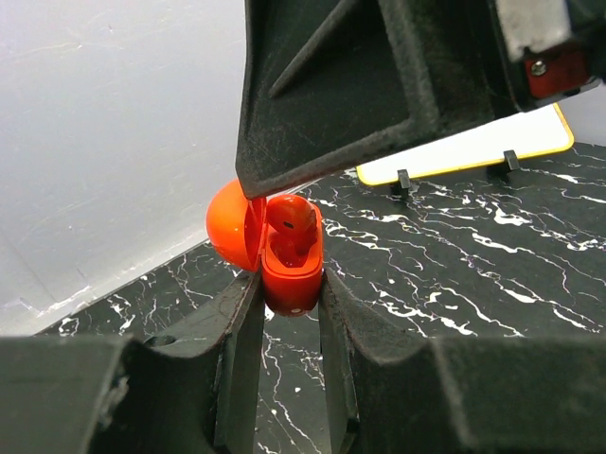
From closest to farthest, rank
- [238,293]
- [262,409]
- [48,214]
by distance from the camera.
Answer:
1. [238,293]
2. [262,409]
3. [48,214]

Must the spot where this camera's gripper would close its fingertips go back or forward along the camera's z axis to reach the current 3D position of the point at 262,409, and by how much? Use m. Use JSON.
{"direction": "forward", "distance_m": 0.161}

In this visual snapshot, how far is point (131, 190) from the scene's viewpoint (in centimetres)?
50.0

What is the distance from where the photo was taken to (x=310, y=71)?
8.0 cm

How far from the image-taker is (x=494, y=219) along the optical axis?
45.0 cm

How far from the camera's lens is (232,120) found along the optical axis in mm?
555

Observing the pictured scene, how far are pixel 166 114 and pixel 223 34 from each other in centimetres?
13.7

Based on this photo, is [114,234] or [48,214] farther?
[114,234]

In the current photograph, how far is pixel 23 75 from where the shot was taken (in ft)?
1.295

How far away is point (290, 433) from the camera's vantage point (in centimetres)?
29.0

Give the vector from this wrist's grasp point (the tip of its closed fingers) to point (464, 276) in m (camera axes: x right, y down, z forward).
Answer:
(0.177, 0.030, 0.236)

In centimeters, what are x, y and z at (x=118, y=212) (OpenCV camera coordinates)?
(-24.0, -2.3, 49.9)

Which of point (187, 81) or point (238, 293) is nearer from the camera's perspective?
point (238, 293)

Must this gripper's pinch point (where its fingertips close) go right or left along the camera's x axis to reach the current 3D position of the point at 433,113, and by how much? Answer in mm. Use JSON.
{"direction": "right", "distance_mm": 20}

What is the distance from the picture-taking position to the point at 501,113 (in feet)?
0.205

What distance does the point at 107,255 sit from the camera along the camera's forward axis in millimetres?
509

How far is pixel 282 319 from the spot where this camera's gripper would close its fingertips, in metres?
0.254

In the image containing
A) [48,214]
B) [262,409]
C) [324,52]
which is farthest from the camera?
[48,214]

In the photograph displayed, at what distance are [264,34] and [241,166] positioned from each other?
3.7 cm

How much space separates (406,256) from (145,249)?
0.362 meters

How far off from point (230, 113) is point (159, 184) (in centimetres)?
14.7

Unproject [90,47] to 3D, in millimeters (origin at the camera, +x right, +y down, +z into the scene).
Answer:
(-237, -210, 422)

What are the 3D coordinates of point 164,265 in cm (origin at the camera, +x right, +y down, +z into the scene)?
(-18.5, 5.0, 52.1)

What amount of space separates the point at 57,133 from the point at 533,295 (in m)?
0.540

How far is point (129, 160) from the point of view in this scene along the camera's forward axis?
0.487m

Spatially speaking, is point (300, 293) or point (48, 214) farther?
point (48, 214)

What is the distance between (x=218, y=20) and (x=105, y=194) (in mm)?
276
